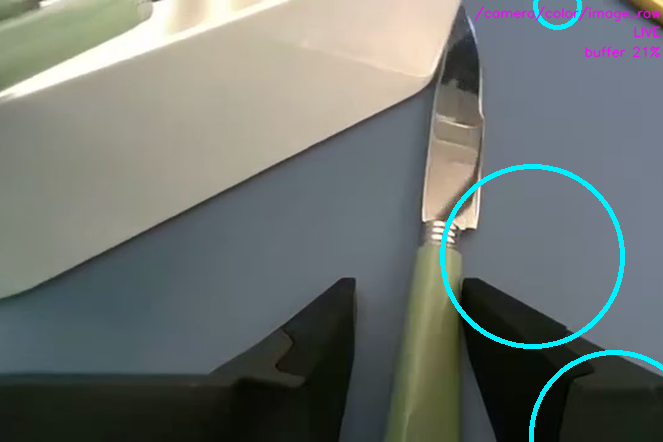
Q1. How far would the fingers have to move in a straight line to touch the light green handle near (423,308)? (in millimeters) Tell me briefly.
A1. 11 millimeters away.

